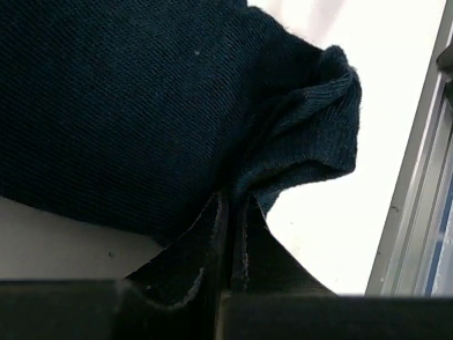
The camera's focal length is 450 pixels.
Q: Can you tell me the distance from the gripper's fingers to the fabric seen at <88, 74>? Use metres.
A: 0.064
